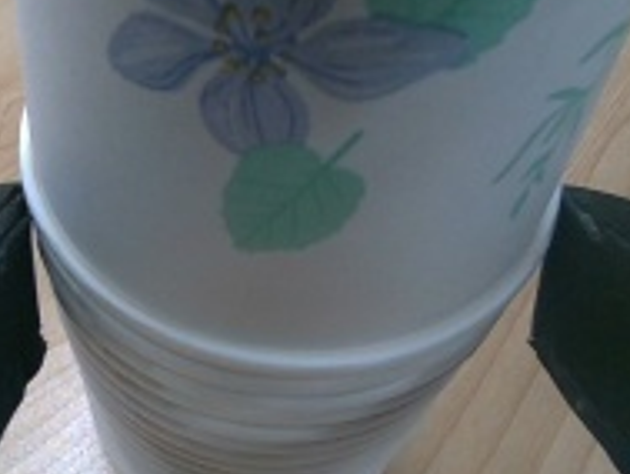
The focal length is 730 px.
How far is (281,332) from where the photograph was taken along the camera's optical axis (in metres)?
0.07

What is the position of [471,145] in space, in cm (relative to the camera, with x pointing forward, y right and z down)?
(5.3, 1.1, -0.7)

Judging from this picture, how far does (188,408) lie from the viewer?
0.265ft

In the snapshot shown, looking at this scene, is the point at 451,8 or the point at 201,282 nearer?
the point at 451,8

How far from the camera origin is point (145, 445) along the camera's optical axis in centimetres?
10.1

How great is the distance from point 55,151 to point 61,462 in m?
0.12

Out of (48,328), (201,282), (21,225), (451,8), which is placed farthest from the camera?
(48,328)

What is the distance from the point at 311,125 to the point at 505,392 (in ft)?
0.51

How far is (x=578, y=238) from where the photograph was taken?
93mm

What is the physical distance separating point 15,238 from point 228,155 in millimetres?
49

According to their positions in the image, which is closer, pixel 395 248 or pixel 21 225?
pixel 395 248

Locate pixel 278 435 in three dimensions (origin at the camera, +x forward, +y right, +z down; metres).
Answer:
(0.083, -0.004, 0.023)

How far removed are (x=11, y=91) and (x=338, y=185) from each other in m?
0.20

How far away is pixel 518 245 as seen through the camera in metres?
0.07

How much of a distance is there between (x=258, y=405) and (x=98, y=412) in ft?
0.19

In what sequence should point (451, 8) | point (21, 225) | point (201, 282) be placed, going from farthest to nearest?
point (21, 225) > point (201, 282) > point (451, 8)

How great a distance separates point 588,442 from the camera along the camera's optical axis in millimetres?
185

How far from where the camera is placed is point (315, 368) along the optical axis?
70 mm

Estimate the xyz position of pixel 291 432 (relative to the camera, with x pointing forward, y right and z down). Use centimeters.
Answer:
(8.3, -0.3, 2.2)

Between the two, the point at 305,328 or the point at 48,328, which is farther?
the point at 48,328

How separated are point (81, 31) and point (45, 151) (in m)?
0.02

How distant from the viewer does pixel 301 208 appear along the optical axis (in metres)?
0.06

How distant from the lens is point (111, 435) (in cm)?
12.5
